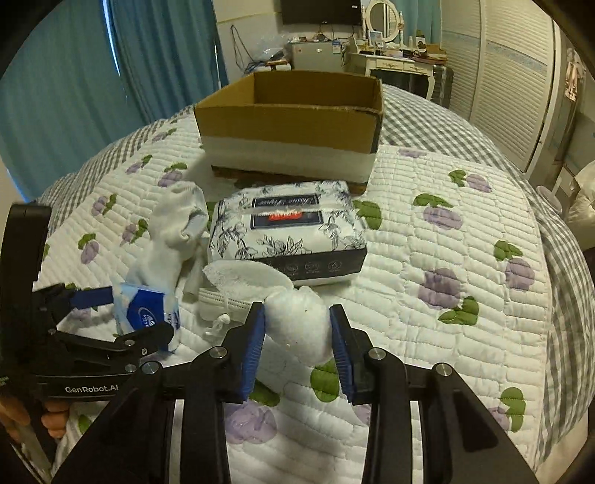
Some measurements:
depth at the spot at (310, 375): 0.144m
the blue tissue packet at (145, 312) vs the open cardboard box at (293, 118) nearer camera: the blue tissue packet
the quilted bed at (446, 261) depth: 0.189m
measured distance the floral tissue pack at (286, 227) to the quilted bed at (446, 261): 0.157m
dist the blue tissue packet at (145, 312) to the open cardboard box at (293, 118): 0.227m
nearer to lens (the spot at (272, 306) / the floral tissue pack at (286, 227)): the spot at (272, 306)
